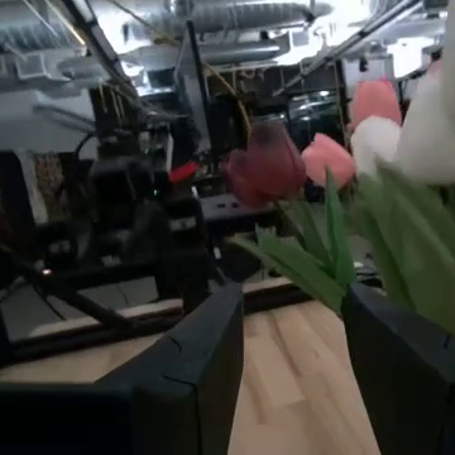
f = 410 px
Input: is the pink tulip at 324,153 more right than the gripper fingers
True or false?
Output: true
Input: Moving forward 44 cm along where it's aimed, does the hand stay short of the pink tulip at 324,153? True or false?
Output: false
